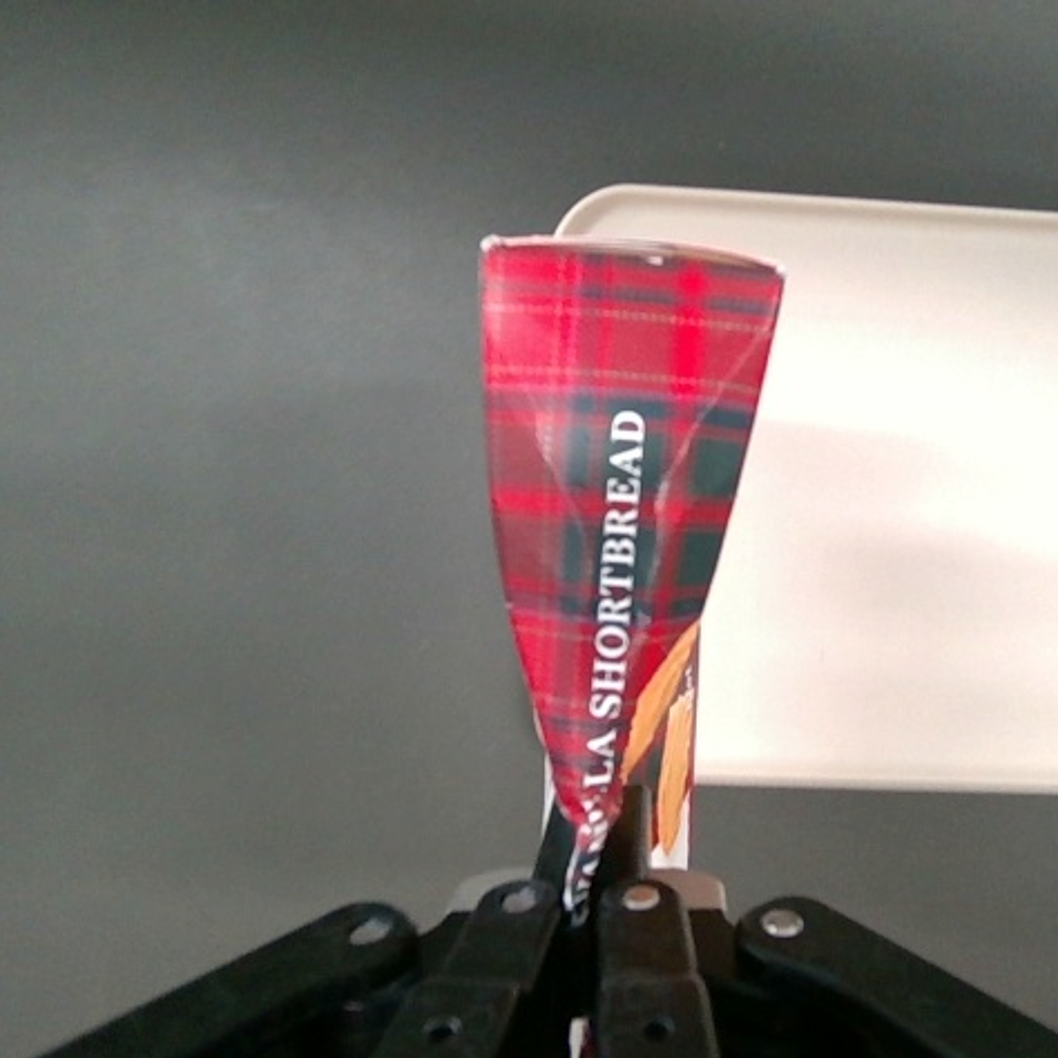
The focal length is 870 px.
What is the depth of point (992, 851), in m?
0.44
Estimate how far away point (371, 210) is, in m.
0.38
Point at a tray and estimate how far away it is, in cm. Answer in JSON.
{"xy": [1041, 545], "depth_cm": 41.0}
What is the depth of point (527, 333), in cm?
11.3
